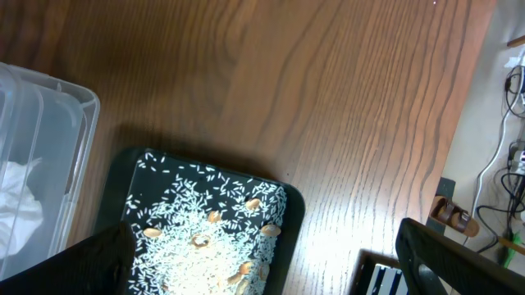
forward gap from the gripper tips along the gripper's pointing direction to the black tray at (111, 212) ... 15.0 centimeters
the black tray offset from gripper (L/R) ... left: 15.6 centimeters
